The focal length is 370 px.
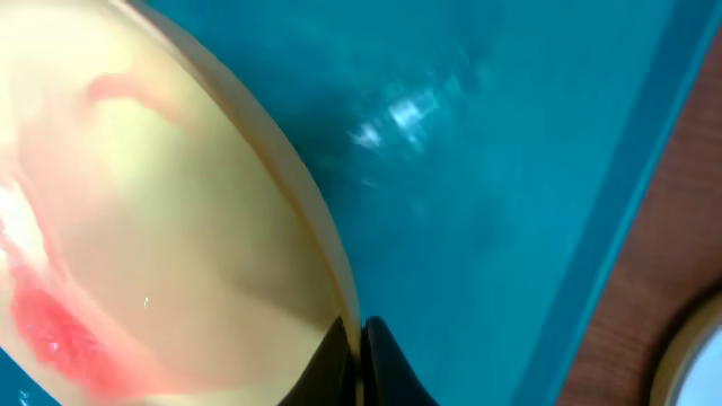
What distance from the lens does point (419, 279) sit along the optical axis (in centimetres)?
20.9

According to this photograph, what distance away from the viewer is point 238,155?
87mm

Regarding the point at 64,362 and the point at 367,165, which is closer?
the point at 64,362

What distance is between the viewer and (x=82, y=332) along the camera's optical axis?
0.12 meters

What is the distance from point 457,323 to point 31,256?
19.8 cm

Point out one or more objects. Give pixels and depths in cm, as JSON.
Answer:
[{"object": "turquoise tray", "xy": [509, 179], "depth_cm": 20.5}, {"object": "pale yellow-green plate", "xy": [148, 248], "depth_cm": 10.2}]

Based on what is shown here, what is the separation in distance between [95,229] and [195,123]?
0.05 metres

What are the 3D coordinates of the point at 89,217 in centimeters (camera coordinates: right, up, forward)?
(-7.7, -0.4, 10.4)

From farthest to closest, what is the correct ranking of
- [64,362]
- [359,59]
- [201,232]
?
[359,59] → [64,362] → [201,232]

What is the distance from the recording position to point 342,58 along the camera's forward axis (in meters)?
0.19

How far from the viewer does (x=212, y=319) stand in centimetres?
10.3

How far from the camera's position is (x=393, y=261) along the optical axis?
0.21 metres

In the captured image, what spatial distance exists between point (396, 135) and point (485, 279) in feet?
0.32

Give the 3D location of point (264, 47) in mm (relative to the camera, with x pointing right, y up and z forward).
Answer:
(-48, 79, 187)

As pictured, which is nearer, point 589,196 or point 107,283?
point 107,283

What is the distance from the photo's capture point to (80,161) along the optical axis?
9.9 centimetres

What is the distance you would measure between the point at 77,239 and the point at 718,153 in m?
0.32

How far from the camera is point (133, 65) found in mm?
87
